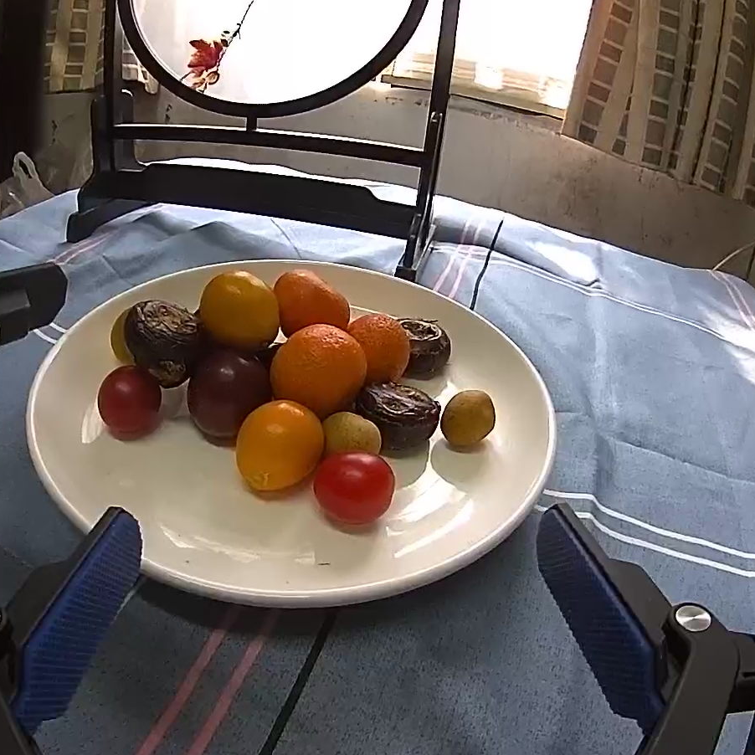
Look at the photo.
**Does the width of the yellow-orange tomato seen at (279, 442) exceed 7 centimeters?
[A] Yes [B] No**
[B]

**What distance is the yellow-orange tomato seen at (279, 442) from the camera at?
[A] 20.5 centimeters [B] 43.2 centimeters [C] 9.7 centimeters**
[A]

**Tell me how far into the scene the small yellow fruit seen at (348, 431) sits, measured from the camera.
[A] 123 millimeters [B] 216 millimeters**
[B]

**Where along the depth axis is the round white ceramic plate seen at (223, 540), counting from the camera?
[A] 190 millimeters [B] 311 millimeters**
[A]

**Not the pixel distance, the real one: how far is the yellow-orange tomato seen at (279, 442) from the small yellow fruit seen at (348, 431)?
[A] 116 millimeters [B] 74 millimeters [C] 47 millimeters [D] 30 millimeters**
[D]

